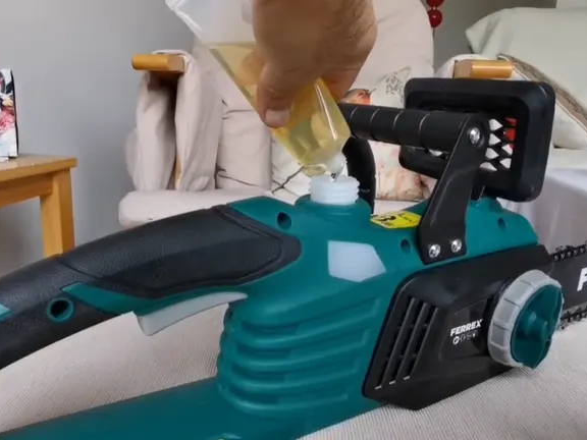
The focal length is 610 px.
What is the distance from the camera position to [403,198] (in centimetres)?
137

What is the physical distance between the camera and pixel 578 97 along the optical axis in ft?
6.25

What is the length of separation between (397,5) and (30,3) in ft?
3.25

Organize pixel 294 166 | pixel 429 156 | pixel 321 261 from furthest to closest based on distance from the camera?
pixel 294 166 → pixel 429 156 → pixel 321 261

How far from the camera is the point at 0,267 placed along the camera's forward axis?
5.23 feet

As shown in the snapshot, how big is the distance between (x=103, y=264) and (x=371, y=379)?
23 cm

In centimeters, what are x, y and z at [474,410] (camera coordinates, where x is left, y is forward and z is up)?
(-15, 50, -15)

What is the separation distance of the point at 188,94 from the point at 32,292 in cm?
93

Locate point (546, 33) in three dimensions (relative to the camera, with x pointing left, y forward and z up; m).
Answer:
(-0.82, 2.00, 0.60)

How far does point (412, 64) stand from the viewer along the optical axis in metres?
1.67

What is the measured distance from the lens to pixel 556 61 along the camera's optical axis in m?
1.96

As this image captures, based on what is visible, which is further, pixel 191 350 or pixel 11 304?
pixel 191 350

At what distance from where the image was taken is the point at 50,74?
64.1 inches

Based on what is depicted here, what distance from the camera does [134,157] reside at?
1.35m

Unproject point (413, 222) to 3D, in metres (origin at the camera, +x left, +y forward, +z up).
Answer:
(-0.10, 0.51, 0.00)

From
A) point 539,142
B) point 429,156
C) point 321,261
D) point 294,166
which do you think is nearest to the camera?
point 321,261

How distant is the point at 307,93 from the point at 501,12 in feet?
6.09

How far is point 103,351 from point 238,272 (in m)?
0.22

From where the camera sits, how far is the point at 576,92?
6.31 feet

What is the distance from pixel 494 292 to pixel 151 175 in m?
0.88

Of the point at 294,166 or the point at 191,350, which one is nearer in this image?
the point at 191,350

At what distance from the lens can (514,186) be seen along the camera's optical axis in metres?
0.55

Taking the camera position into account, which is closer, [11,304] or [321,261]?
[11,304]
